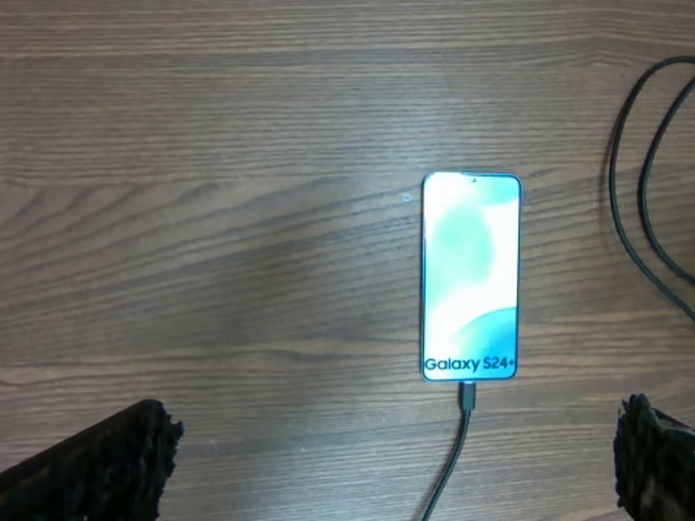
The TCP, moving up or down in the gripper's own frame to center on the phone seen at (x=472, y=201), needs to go 4 cm down.
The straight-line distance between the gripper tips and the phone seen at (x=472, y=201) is 28 cm.
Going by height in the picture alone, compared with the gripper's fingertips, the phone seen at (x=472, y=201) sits higher.
